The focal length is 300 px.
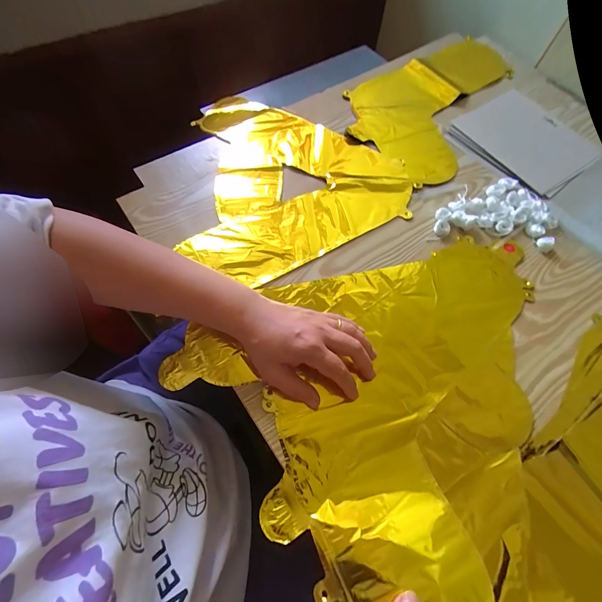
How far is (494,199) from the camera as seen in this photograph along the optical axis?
17.51 inches

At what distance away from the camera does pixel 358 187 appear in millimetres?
458

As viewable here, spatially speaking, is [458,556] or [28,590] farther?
[458,556]

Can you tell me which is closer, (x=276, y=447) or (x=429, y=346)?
(x=276, y=447)

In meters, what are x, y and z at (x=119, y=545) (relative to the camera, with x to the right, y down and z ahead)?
(-0.118, 0.159, 0.197)

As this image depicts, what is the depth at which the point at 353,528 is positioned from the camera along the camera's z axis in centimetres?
26.0

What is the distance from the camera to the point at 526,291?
0.39 meters

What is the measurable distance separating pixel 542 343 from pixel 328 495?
0.31 meters

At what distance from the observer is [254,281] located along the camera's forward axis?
0.37 m

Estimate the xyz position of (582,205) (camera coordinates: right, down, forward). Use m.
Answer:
(0.436, -0.148, 0.469)

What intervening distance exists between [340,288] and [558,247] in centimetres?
32.7

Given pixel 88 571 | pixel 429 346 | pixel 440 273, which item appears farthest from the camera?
pixel 440 273

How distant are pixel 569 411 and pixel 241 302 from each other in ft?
1.22

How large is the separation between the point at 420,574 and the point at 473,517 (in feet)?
0.25

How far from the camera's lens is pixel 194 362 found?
0.33 m

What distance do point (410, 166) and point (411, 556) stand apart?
0.49m

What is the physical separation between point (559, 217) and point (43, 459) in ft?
2.10

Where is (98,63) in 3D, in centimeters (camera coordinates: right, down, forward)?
(-29.1, -34.3, 43.6)

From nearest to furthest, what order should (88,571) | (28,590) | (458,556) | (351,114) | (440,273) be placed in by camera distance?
(28,590) < (88,571) < (458,556) < (440,273) < (351,114)

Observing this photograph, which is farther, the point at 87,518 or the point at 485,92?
the point at 485,92

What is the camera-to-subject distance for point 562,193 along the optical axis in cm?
47.5

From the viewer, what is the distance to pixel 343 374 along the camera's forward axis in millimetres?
295

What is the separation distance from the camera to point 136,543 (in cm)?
22.0
